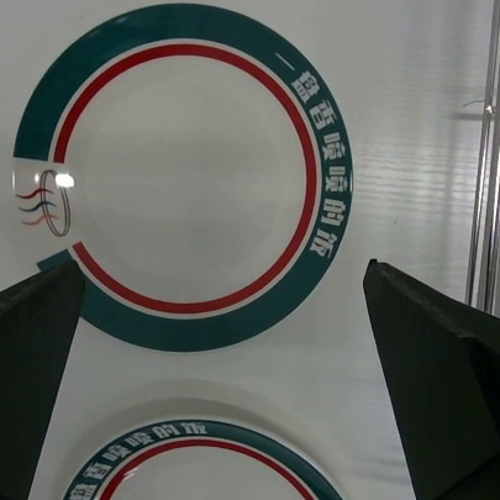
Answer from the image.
(1) How far to the left or right of where the gripper is pointing is the glossy round ringed plate seen at (182, 152) (mm)? Tell me briefly.
Solution: Close to 28 mm left.
(2) What's the z-distance of the glossy round ringed plate seen at (182, 152) from the camera (mm)? Tell me briefly.
Solution: The glossy round ringed plate seen at (182, 152) sits about 290 mm away.
